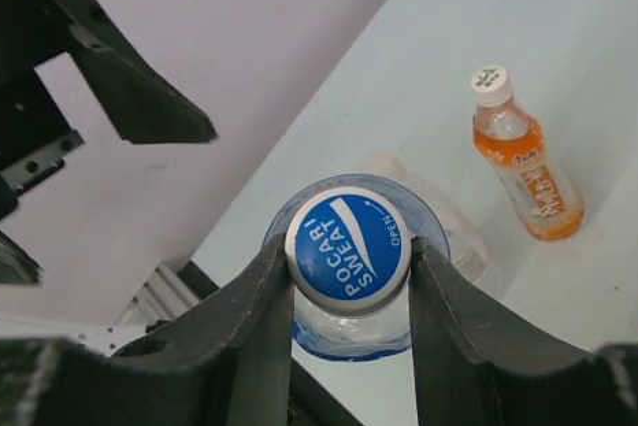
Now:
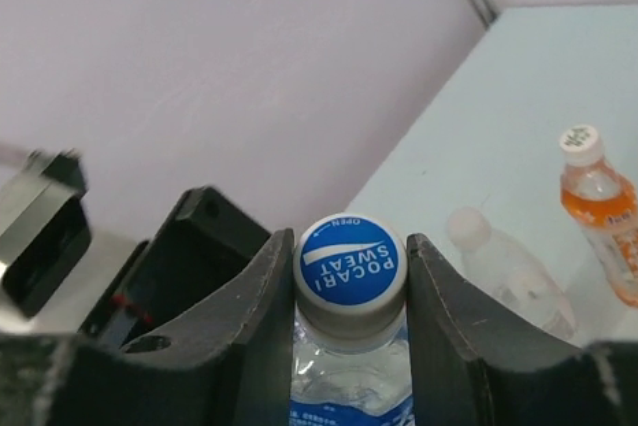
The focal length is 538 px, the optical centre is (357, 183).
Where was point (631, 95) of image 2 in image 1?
[546, 35]
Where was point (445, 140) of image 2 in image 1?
[368, 82]
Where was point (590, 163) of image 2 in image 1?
[500, 103]
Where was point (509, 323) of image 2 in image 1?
on the gripper
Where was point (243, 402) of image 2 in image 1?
on the gripper
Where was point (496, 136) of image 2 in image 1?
[418, 77]
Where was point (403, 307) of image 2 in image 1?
moved
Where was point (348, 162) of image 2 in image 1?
[272, 106]
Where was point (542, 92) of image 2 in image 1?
[463, 33]
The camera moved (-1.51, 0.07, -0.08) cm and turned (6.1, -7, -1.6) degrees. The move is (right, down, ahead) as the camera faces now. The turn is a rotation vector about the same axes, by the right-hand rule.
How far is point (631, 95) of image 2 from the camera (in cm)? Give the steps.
In image 1: (546, 35)
Lens distortion: small
With the camera's turn undone = (546, 35) rotated by (-6.1, 7, 1.6) degrees = (622, 95)
Disparity in x = 622 − 631 = -9 px, too small to triangulate
Depth ≈ 68.7 cm
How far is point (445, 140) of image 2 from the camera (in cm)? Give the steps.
In image 1: (368, 82)
Lens distortion: small
With the camera's turn undone = (368, 82) rotated by (-6.1, 7, 1.6) degrees = (436, 141)
Disparity in x = 436 − 445 = -9 px, too small to triangulate
Depth ≈ 86.1 cm
